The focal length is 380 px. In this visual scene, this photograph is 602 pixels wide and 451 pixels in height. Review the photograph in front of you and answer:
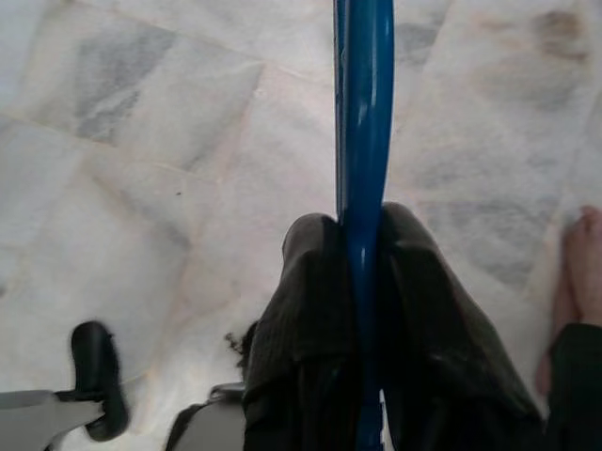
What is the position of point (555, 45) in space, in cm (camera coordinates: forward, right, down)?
(68.6, 46.1, -31.8)

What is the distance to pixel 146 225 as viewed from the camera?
65.5 centimetres

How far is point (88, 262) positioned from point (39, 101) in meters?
0.311

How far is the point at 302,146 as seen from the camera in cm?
66.5

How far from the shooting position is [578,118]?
0.675 meters

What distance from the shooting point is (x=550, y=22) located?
0.690 metres

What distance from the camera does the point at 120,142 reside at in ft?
2.203

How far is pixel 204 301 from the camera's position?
639mm

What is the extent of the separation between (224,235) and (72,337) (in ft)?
0.984

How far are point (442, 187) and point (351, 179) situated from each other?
632mm

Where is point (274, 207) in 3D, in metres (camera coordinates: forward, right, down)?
(0.655, -0.048, -0.022)

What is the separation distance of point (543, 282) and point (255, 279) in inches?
19.46

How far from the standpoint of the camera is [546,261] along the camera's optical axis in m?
0.652

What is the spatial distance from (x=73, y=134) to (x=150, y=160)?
0.148 meters

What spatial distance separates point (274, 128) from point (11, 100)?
48.1cm

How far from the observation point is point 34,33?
2.278ft

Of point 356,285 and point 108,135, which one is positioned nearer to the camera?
point 356,285

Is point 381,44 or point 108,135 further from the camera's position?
point 108,135

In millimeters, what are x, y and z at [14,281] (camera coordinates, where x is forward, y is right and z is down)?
(647, -495, 106)

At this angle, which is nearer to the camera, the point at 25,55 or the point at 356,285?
the point at 356,285

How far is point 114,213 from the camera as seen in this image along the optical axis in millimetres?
658
